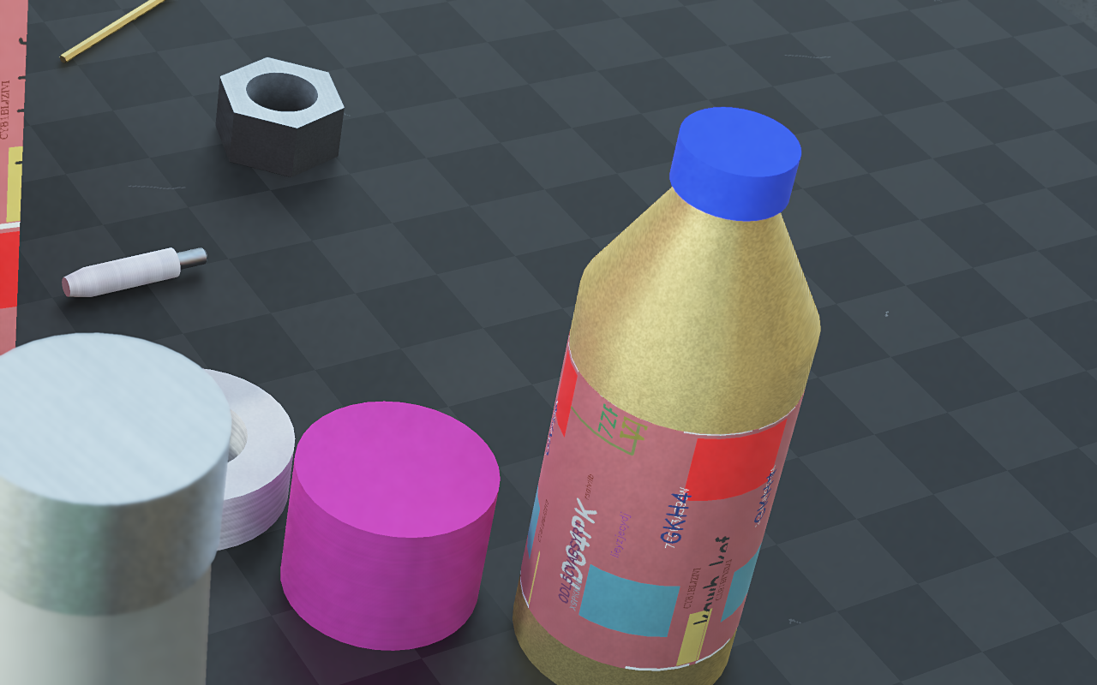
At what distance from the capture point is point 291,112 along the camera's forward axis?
852 millimetres

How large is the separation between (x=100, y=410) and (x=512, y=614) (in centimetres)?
42.8

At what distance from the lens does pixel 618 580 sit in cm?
65.6

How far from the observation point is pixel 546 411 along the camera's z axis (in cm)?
77.9

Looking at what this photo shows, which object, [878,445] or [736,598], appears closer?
[736,598]

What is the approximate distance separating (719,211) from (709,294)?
0.070ft

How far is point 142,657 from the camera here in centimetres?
29.1

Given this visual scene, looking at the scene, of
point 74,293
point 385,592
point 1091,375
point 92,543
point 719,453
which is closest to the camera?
point 92,543

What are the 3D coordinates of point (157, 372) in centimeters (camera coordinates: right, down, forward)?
(-4.5, 0.4, 29.2)

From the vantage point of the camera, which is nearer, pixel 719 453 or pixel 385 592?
pixel 719 453

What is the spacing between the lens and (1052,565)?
2.490 feet

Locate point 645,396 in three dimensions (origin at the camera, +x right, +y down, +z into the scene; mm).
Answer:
(24, 13, 621)

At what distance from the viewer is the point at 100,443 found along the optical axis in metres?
0.281

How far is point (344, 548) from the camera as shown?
667 millimetres

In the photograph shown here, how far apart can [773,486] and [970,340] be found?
21.0 cm

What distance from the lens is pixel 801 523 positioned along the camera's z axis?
0.756m

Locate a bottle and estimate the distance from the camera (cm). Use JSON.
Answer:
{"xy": [672, 420], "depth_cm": 62.2}

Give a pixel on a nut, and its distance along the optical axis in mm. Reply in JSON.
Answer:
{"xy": [278, 116], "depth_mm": 848}

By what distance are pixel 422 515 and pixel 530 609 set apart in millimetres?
42
